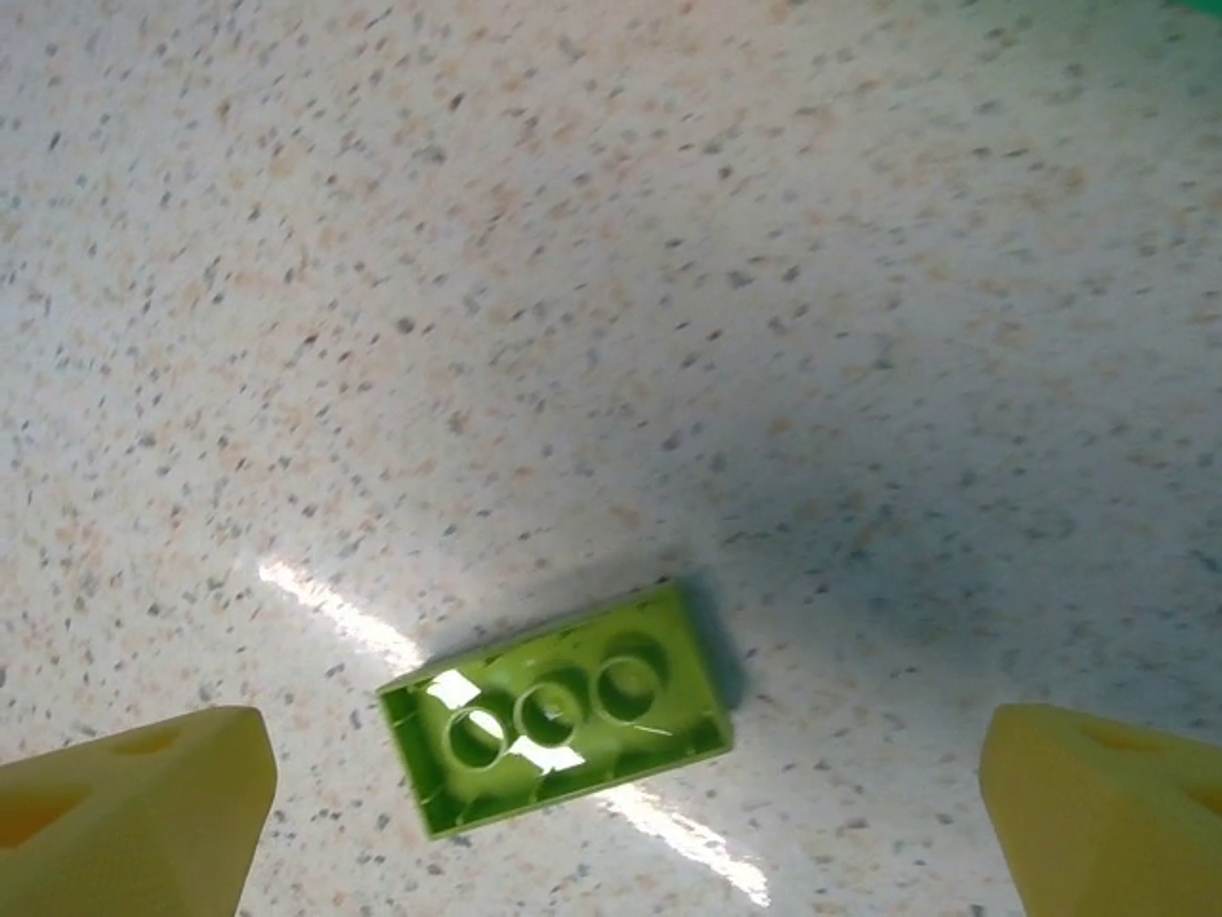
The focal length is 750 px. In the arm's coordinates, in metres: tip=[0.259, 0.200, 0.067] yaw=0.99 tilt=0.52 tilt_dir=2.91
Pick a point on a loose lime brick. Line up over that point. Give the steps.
Loose lime brick: pixel (554, 732)
Spot straight below the gripper: (673, 656)
Offset right in the image ≈ -0.023 m
Offset up in the image ≈ -0.016 m
Image right, in the arm's axes = (cos(yaw), sin(yaw)) = (cos(0.99), sin(0.99)) = (0.549, 0.836)
Image up, in the arm's axes = (-sin(yaw), cos(yaw)) = (-0.836, 0.549)
Move = offset right × image right + offset up × image up = -0.023 × (0.549, 0.836) + (-0.016) × (-0.836, 0.549) = (0.001, -0.028) m
Target = tip + move = (0.259, 0.200) + (0.001, -0.028) = (0.260, 0.172) m
Distance to move = √(0.001² + (-0.028)²) = 0.028 m
Lined up to begin with (within 0.02 m)? 0.028 ≥ 0.02, so no
